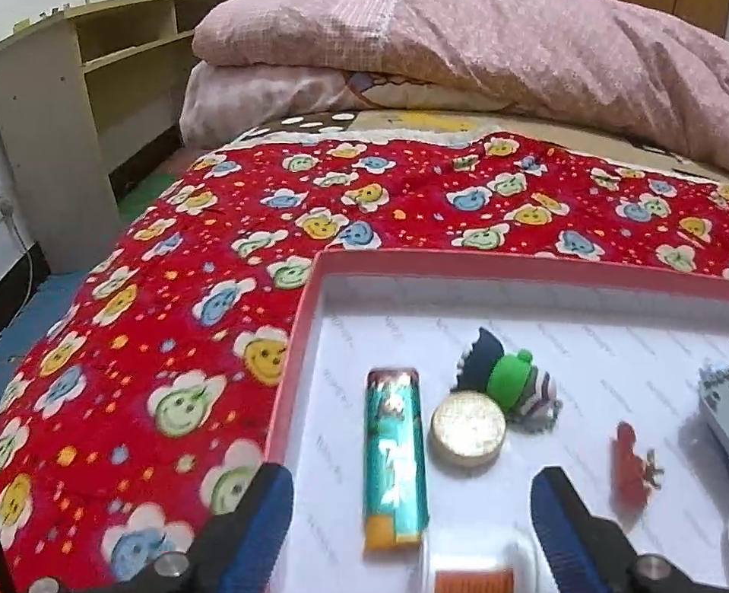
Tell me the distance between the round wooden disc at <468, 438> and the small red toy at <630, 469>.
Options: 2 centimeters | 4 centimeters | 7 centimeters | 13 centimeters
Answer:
7 centimeters
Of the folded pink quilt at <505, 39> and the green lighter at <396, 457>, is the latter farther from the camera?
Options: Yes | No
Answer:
No
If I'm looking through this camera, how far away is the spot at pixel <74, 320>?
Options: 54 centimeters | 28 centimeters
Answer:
28 centimeters
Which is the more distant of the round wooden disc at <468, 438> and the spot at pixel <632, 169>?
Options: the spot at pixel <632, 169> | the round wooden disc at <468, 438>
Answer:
the spot at pixel <632, 169>
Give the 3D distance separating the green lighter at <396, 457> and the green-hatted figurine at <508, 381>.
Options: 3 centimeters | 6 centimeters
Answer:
6 centimeters
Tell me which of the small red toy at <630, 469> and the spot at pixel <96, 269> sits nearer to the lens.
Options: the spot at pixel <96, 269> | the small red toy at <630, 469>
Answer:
the small red toy at <630, 469>
